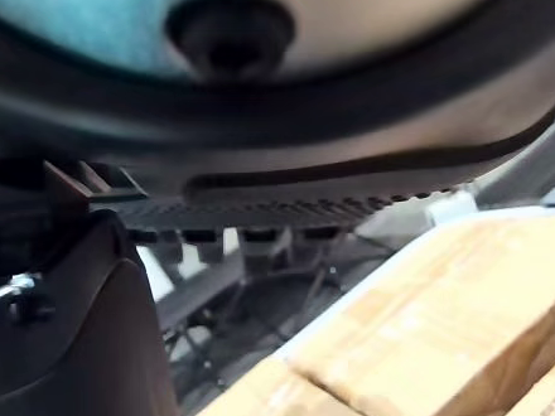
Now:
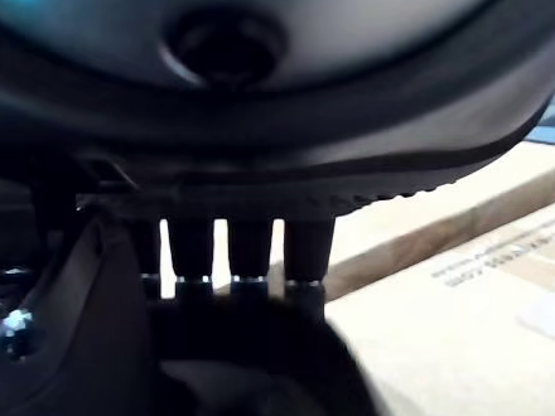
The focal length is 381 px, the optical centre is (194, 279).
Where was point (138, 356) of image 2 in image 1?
moved
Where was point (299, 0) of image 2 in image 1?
moved
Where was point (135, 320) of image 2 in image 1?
moved
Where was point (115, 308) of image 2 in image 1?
moved
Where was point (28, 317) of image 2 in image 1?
moved
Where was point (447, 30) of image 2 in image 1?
on the gripper
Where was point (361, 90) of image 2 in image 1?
on the gripper
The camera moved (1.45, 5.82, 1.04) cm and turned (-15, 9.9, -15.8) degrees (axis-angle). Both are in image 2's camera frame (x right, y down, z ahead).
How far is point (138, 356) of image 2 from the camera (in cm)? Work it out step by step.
Same point in image 1: it moved, so can't triangulate
Depth by eye ≈ 7.4 cm
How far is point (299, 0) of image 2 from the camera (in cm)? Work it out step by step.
Same point in image 1: it moved, so can't triangulate
Depth by eye ≈ 4.1 cm
